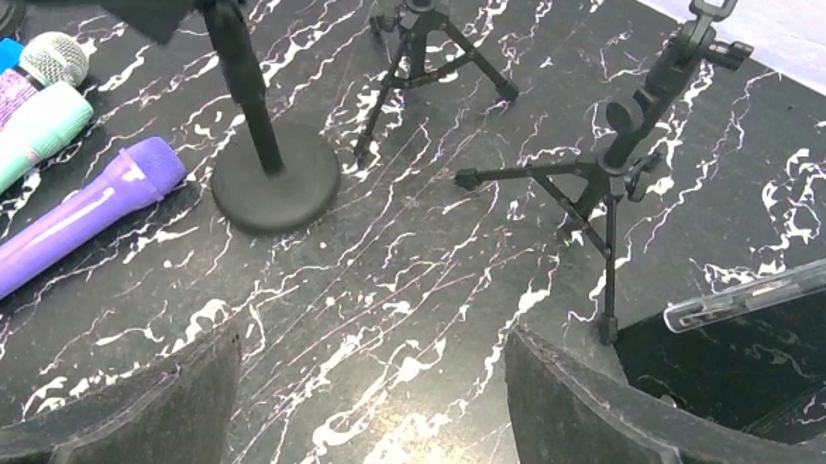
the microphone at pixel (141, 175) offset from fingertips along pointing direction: 25 cm
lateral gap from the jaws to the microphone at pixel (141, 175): 18 cm to the left
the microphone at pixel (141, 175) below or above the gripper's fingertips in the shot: above
